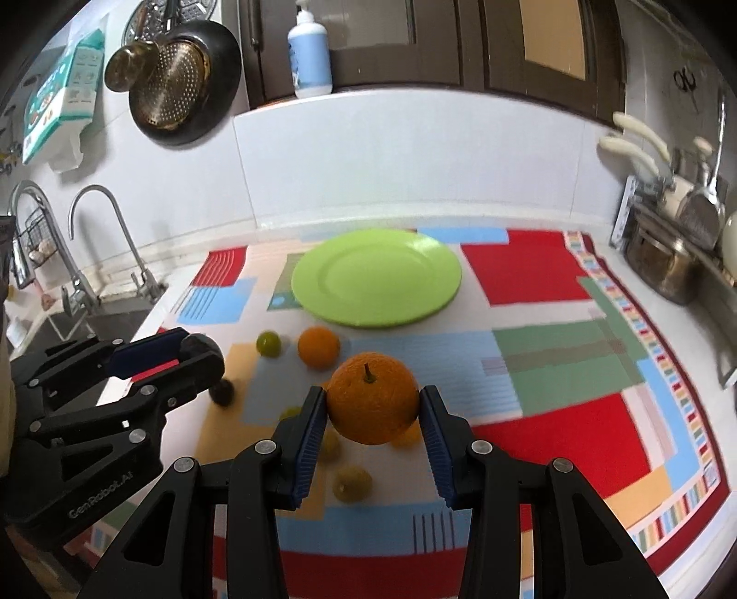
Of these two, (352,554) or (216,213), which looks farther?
(216,213)

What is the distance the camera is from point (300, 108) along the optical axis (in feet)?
1.046

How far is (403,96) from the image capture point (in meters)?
0.310

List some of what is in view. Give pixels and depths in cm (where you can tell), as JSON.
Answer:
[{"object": "plate", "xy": [377, 278], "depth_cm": 36.6}, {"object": "stemmed orange", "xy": [372, 397], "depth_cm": 10.1}, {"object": "soap bottle", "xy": [310, 51]}]

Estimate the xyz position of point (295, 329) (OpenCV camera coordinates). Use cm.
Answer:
(-8.7, 1.4, 31.1)

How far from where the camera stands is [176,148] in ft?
1.077

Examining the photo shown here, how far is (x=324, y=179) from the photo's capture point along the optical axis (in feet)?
1.311

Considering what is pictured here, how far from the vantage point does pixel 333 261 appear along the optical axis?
0.396 meters

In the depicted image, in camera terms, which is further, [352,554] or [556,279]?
[556,279]

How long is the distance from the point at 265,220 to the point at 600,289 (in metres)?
0.558

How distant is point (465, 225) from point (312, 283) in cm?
26.7

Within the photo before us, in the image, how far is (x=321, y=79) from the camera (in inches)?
11.81

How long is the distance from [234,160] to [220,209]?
0.313ft

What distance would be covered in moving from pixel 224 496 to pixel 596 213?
0.656 metres

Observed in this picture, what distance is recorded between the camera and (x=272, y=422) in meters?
0.226

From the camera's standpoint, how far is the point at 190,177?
1.215 feet

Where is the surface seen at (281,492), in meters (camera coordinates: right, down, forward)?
(-0.024, 0.045, 0.061)

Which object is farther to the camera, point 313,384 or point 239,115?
point 239,115
